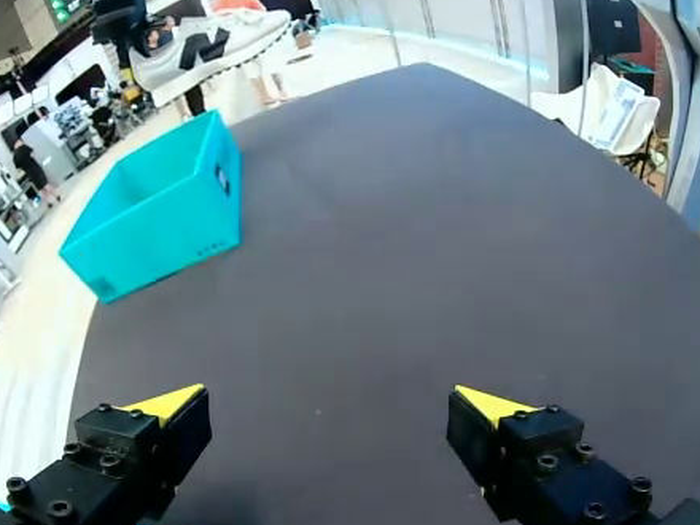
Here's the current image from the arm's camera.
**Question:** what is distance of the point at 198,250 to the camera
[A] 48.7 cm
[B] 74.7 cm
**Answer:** A

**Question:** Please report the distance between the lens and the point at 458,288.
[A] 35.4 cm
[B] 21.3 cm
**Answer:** A

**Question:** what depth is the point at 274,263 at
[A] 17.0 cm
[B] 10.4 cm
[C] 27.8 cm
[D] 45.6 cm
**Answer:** D

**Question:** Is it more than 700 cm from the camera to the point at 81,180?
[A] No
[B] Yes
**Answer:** A

